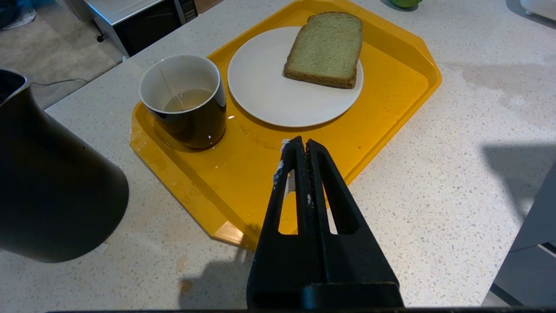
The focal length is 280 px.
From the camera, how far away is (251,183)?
1.165ft

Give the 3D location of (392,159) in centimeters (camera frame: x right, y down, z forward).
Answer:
(14.9, 0.1, 37.2)

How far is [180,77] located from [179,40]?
0.611 feet

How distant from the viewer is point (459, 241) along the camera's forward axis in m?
0.32

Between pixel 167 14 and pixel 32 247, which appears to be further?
pixel 167 14

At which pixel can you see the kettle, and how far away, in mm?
[52,174], 245 mm

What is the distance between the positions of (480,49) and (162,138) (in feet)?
1.73

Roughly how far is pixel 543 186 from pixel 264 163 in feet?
1.14

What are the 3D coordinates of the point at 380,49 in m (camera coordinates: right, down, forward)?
(0.168, -0.180, 0.471)

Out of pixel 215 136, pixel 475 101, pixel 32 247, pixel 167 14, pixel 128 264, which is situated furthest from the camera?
pixel 167 14

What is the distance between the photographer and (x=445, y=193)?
0.35m

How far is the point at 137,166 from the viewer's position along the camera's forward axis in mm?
371

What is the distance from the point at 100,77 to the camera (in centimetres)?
45.1

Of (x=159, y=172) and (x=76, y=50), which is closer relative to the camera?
(x=159, y=172)

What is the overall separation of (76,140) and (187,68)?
0.14 metres

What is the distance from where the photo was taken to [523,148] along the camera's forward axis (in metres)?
0.38

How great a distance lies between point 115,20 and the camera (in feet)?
4.62

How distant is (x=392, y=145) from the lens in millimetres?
382
